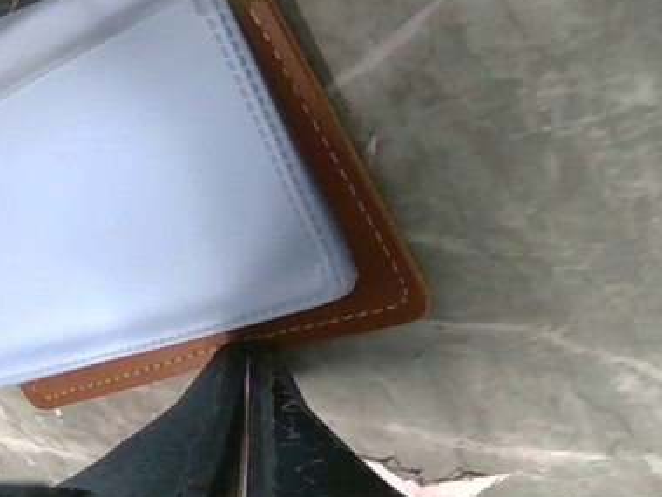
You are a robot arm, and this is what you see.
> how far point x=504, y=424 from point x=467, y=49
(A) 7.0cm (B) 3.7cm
A
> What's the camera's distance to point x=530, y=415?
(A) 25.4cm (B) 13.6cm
B
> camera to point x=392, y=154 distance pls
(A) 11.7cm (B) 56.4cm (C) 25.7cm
A
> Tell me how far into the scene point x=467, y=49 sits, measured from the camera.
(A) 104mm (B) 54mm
A
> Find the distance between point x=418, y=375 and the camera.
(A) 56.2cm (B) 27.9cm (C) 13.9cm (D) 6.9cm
C
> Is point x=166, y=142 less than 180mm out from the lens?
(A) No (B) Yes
B
